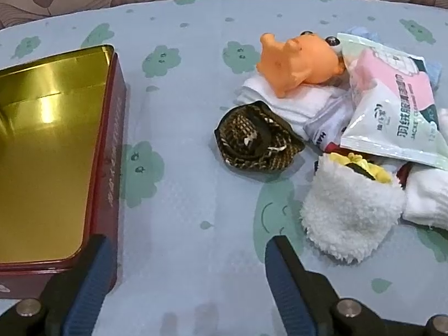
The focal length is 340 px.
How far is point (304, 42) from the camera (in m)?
0.272
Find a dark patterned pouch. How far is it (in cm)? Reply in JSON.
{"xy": [257, 142], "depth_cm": 24.6}
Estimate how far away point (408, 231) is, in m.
0.197
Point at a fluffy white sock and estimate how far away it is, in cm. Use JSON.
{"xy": [351, 214], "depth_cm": 18.0}
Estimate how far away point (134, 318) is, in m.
0.185
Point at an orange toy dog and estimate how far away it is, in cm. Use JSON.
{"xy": [296, 64], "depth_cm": 25.3}
